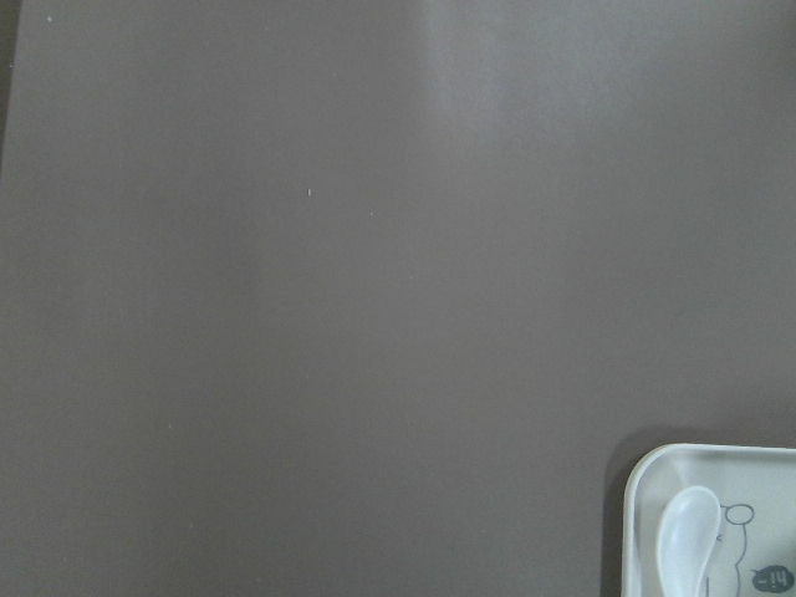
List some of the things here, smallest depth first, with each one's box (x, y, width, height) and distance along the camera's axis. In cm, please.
1. white spoon: [655, 486, 66, 111], 31.9 cm
2. white tray: [622, 444, 174, 153], 34.1 cm

